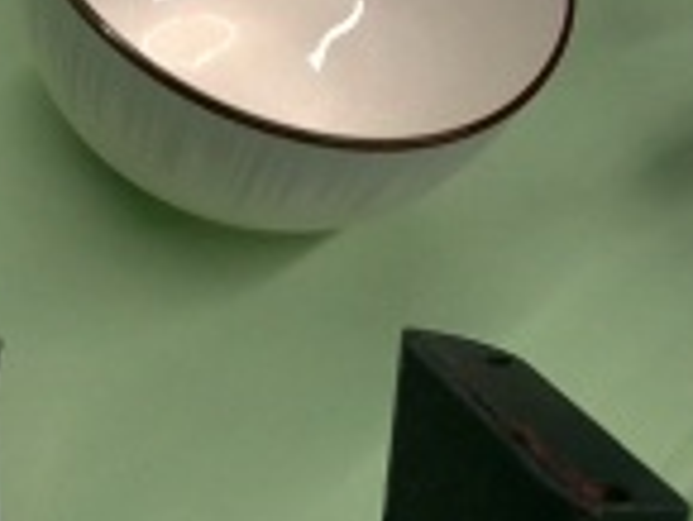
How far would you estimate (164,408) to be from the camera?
0.706ft

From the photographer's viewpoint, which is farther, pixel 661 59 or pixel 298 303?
pixel 661 59

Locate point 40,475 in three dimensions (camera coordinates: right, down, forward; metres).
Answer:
(-0.060, 0.042, 0.196)

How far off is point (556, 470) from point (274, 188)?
0.394 feet

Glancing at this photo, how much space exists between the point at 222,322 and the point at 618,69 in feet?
0.521

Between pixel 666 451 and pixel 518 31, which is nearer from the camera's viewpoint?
pixel 518 31

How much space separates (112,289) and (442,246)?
0.282 feet

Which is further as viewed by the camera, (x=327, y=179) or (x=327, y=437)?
(x=327, y=437)

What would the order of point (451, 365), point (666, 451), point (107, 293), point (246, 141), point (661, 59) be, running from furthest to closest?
point (661, 59) > point (666, 451) > point (107, 293) > point (246, 141) > point (451, 365)

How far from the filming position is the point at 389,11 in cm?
25.6

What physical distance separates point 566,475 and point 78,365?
0.487 feet

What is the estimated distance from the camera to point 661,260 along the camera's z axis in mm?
297

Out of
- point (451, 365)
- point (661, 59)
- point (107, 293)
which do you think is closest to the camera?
point (451, 365)

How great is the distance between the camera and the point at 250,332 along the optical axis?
23.4cm

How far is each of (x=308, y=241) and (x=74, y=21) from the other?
0.294ft

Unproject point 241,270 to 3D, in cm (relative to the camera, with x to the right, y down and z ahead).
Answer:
(-2.5, 0.2, 24.2)

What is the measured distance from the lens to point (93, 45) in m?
0.183

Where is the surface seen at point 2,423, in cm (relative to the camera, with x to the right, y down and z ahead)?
(-6.9, 3.2, 19.8)

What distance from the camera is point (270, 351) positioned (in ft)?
0.765

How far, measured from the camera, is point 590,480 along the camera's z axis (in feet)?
0.270

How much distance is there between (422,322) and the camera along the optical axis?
25.5 centimetres

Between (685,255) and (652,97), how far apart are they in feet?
0.177

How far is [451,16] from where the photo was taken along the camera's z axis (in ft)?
0.809
